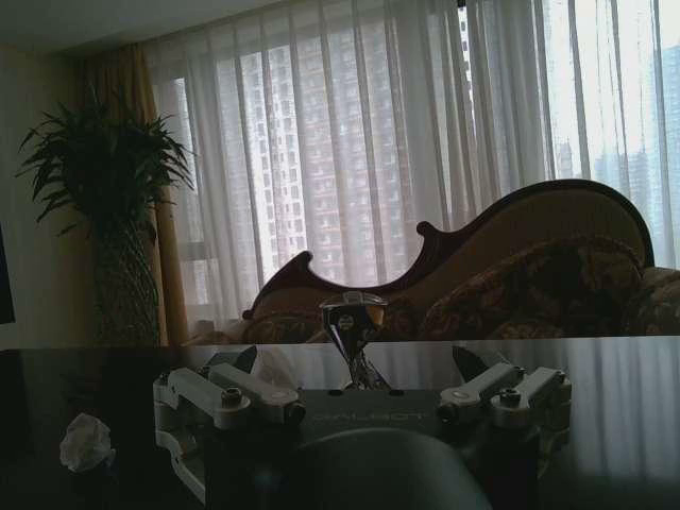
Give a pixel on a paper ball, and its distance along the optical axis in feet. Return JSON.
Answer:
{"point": [86, 440], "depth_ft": 1.0}
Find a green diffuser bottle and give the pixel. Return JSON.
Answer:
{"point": null}
